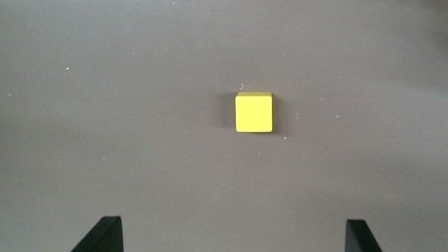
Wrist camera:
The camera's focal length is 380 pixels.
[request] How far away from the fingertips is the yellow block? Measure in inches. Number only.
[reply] 13.9
